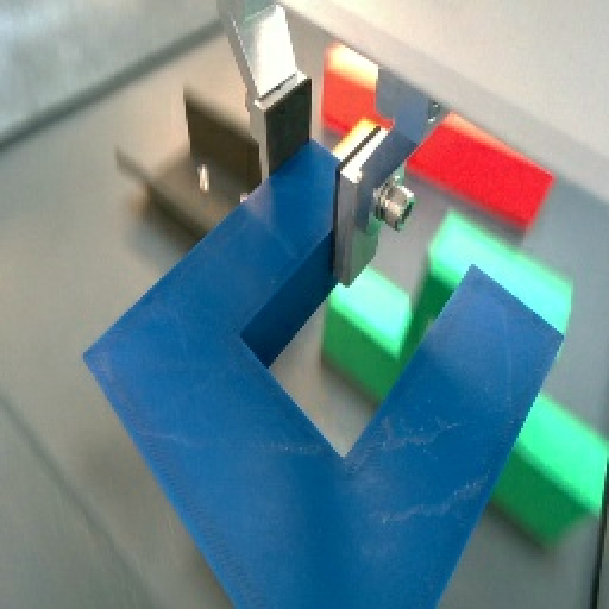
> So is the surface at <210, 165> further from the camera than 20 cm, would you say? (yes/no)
Yes.
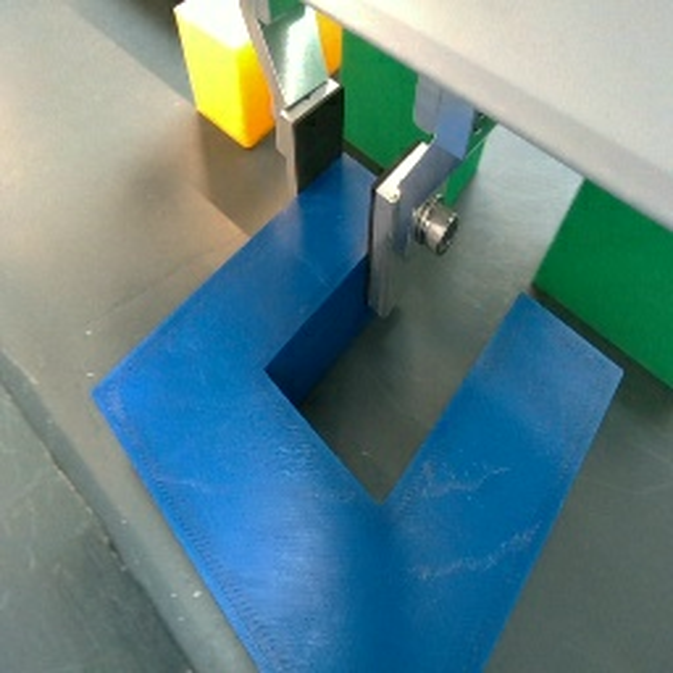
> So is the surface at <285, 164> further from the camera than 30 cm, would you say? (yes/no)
No.
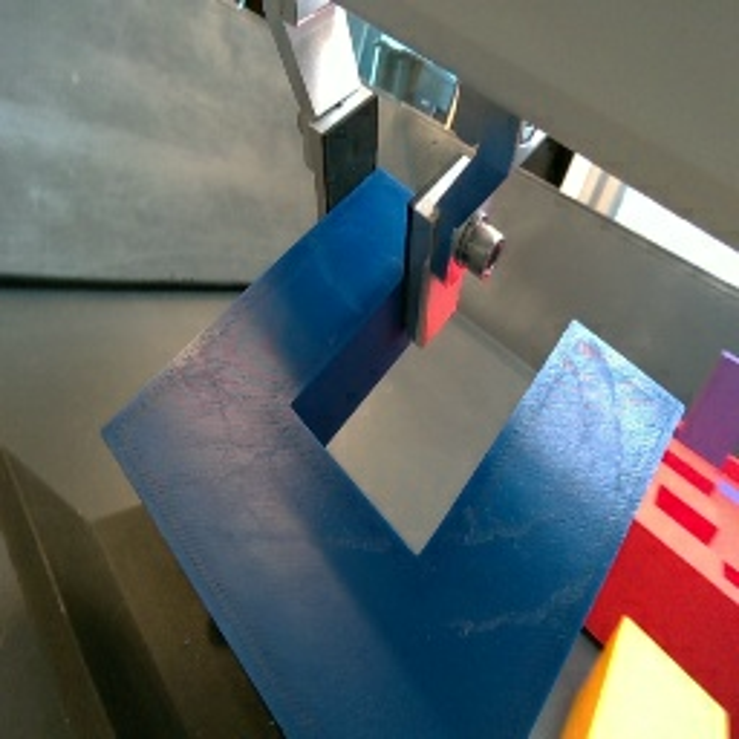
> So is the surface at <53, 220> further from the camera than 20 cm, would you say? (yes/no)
Yes.
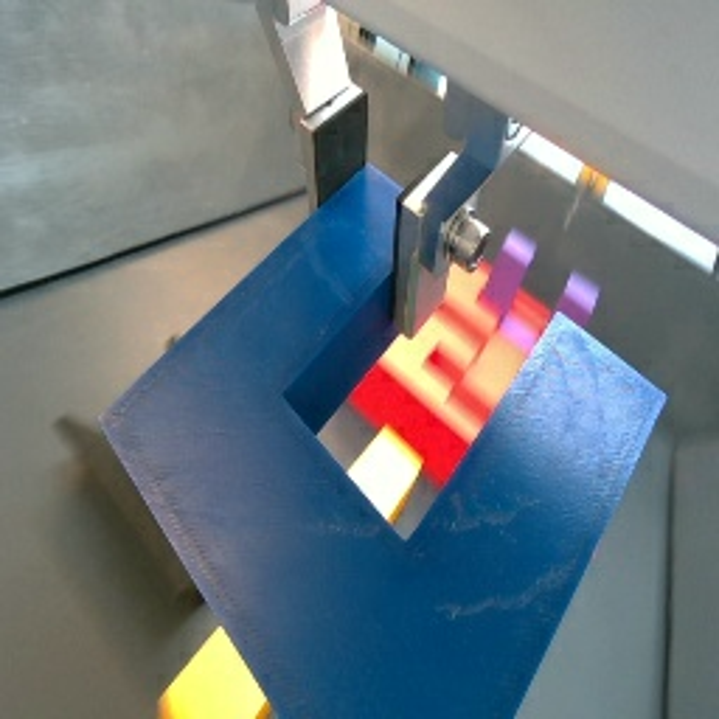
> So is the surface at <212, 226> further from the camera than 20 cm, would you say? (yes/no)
Yes.
